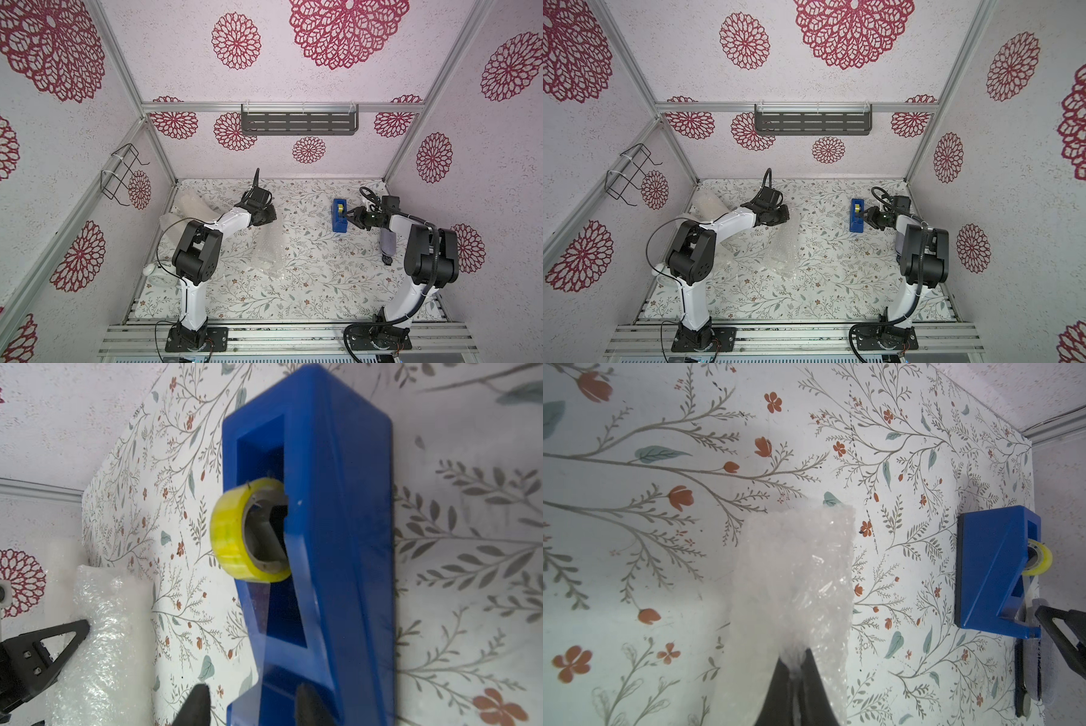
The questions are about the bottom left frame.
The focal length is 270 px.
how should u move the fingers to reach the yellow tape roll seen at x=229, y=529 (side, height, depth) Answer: 0.4in left, 1.8in up and 1.4in forward
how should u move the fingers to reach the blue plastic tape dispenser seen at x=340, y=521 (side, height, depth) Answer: 1.3in right, 2.0in up and 1.4in forward
